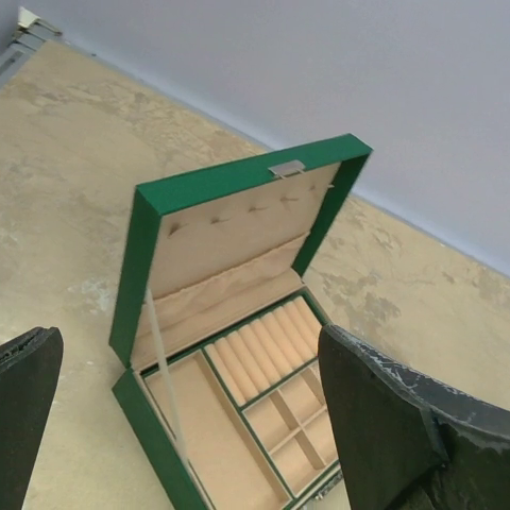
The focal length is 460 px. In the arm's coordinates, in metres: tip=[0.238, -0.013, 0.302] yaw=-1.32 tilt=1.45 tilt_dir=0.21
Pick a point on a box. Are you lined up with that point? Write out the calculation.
Box: pixel (126, 287)
Spot straight below the gripper: (65, 480)
Offset right in the picture ≈ 0.006 m
Offset up in the picture ≈ 0.109 m
Picture right, in the arm's axes = (cos(yaw), sin(yaw)) = (cos(-1.32), sin(-1.32)) = (0.248, -0.969)
Picture up, in the arm's axes = (-sin(yaw), cos(yaw)) = (0.969, 0.248)
Move = offset right × picture right + offset up × picture up = 0.006 × (0.248, -0.969) + 0.109 × (0.969, 0.248) = (0.107, 0.021) m
Target = tip + move = (0.238, -0.013) + (0.107, 0.021) = (0.345, 0.008) m
Distance to move = √(0.107² + 0.021²) = 0.109 m
Lined up (within 0.02 m)? 0.109 ≥ 0.02, so no
